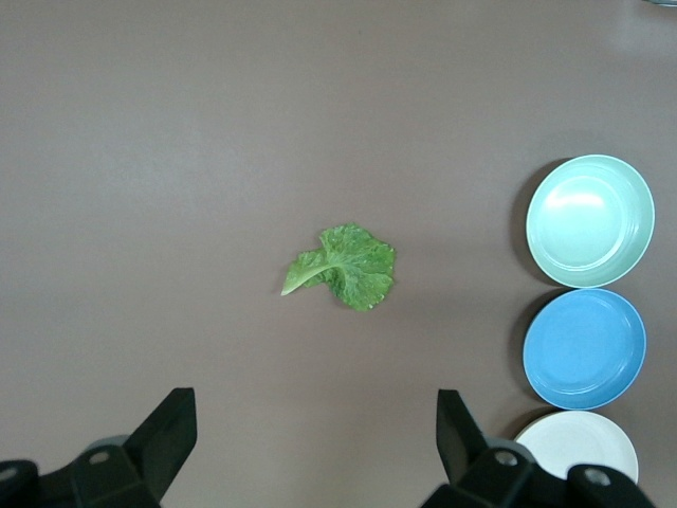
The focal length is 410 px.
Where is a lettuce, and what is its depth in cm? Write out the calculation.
Location: (353, 261)
Endpoints: (299, 255), (391, 274)
Size in pixels = √((391 − 299)² + (274 − 255)²) = 94 px
Actual size ≈ 14.0 cm
Depth = focal length × actual size / size in pixels = 410 × 14.0 / 94 = 61.1 cm
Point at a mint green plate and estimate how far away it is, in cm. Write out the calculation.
Location: (590, 216)
Endpoints: (542, 269), (638, 174)
Size in pixels = √((638 − 542)² + (269 − 174)²) = 135 px
Actual size ≈ 19.6 cm
Depth = focal length × actual size / size in pixels = 410 × 19.6 / 135 = 59.5 cm
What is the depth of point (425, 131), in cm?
59.8
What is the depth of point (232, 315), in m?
0.618
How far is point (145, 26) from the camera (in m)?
0.556
